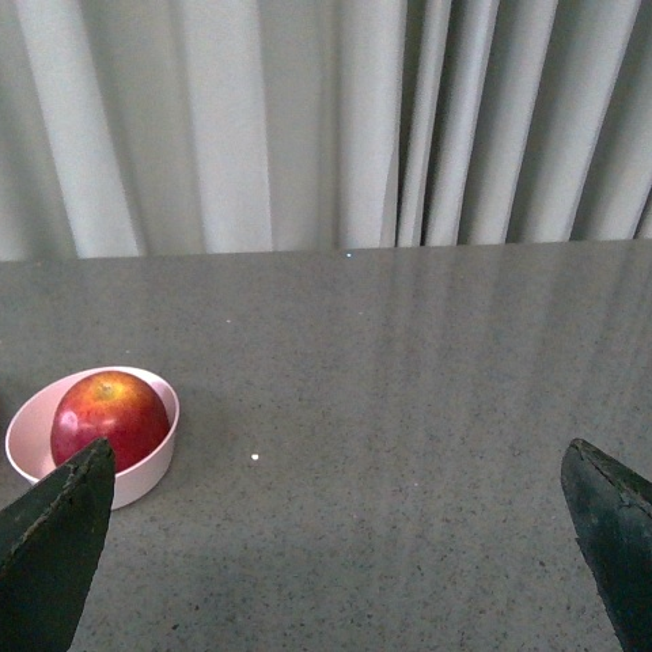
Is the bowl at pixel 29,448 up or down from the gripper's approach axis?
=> down
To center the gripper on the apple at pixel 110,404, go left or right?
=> left
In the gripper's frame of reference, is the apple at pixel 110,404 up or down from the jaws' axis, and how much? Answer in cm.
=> down 15.0 centimetres
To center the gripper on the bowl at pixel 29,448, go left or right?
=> left
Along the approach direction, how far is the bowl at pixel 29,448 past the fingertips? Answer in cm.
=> ~21.2 centimetres
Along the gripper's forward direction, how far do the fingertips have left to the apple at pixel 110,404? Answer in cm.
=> ~20.9 centimetres
